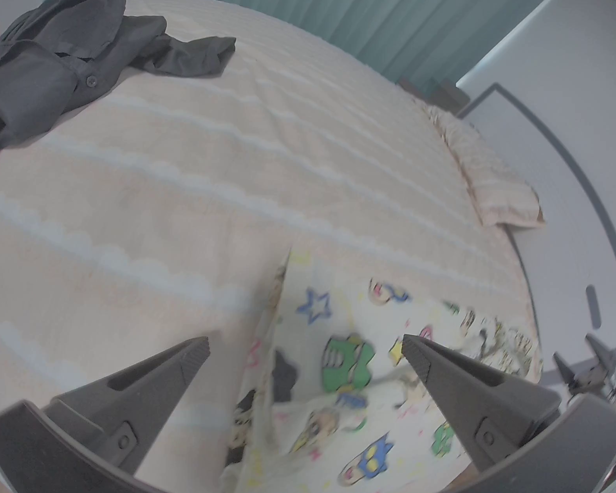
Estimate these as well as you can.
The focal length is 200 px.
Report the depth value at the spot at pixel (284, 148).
around 20.8 centimeters

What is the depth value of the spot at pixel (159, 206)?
around 12.6 centimeters

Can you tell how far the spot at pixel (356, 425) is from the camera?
around 10.9 centimeters

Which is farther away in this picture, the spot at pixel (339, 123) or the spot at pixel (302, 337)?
the spot at pixel (339, 123)

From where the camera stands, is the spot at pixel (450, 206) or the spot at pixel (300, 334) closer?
the spot at pixel (300, 334)

